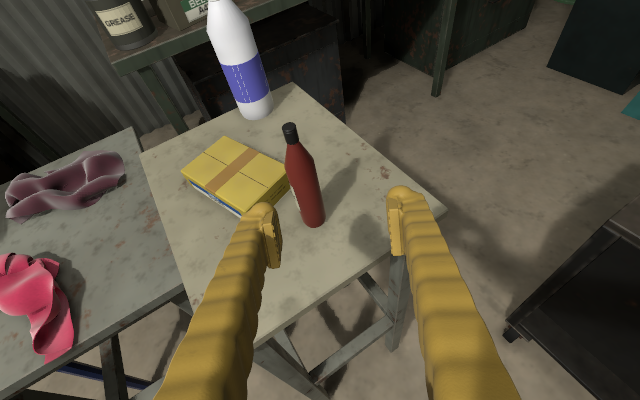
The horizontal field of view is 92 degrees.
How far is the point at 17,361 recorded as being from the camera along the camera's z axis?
48.4 centimetres

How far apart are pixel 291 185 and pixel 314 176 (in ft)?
0.103

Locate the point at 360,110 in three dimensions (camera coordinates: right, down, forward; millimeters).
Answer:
(253, -560, 1924)

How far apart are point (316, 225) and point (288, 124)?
163mm

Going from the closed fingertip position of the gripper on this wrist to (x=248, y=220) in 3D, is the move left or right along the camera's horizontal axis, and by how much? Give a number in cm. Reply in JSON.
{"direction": "left", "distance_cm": 6.0}

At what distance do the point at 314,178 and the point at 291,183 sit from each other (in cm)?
2.9

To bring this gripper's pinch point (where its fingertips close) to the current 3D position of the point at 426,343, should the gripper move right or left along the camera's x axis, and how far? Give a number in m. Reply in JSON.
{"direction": "right", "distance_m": 0.021}

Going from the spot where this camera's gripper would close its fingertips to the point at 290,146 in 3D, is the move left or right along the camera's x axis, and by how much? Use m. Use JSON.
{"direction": "left", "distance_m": 0.042}

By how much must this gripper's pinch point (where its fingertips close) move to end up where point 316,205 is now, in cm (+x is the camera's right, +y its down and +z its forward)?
(-1.4, -0.9, 17.0)

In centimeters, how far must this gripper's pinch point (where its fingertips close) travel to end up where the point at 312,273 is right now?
18.5

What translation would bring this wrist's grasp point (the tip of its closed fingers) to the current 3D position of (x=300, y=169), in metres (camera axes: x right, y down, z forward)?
(-0.032, -0.051, 0.115)

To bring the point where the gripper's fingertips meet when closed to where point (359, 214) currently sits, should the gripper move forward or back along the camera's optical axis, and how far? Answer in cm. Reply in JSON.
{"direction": "forward", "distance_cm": 21.2}

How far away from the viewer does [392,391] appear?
0.995 metres

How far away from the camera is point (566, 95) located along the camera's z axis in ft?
5.679

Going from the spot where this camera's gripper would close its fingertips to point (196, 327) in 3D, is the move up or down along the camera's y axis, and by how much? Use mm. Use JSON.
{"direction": "down", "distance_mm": 28}

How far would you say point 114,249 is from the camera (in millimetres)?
595

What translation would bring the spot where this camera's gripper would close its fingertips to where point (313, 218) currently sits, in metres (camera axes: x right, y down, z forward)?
(-0.019, 0.009, 0.188)

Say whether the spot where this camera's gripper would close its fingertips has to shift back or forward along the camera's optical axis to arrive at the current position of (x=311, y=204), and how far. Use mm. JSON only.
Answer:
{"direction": "forward", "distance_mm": 164}

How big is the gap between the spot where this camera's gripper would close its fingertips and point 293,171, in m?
0.133

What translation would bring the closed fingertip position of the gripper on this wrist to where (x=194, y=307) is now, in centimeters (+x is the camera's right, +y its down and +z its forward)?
(-17.0, 12.1, 16.1)
